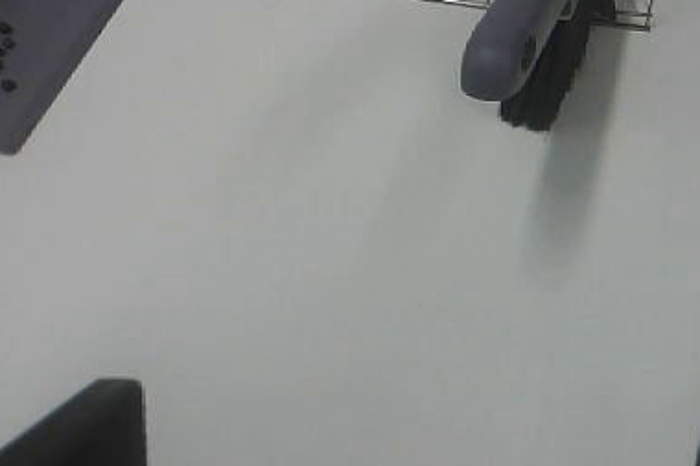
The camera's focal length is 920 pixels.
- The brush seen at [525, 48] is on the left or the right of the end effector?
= right
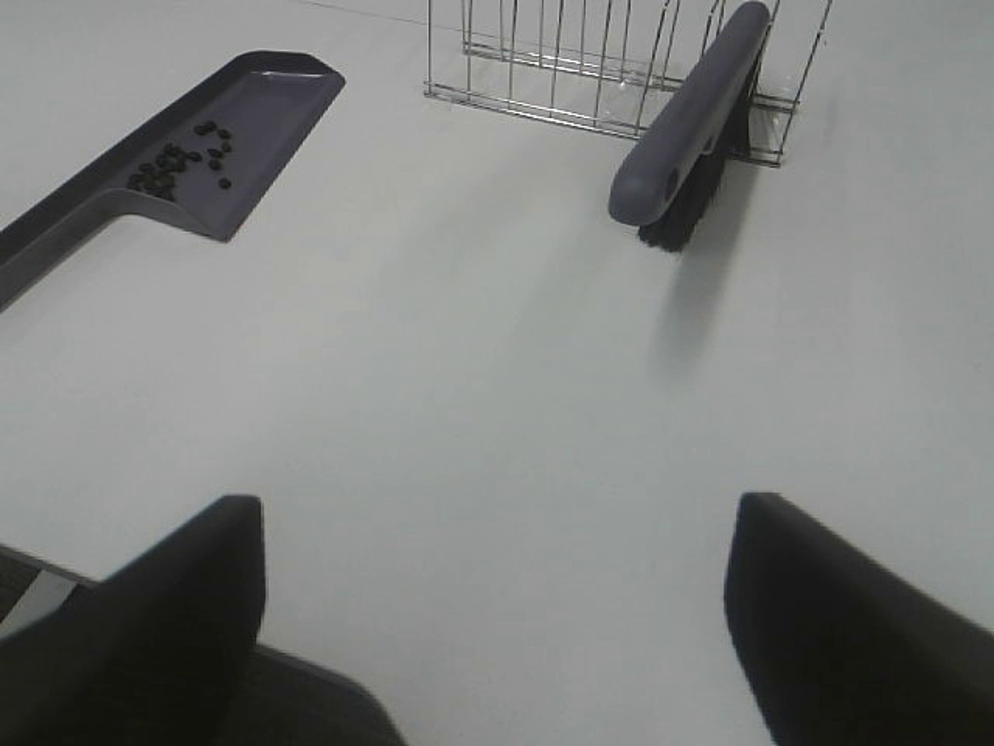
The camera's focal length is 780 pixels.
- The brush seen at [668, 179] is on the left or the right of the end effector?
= right
